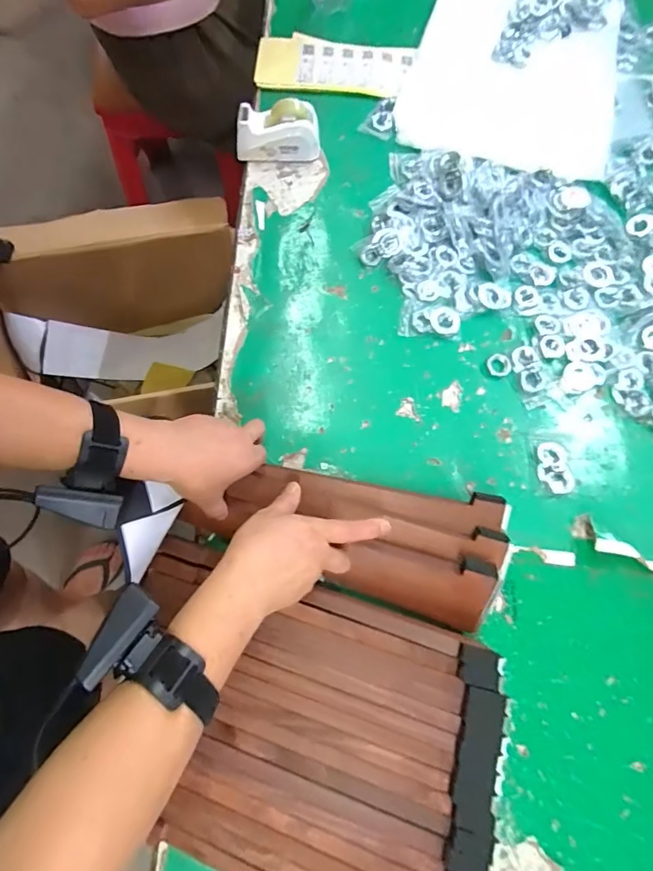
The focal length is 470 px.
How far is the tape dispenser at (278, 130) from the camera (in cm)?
67.2
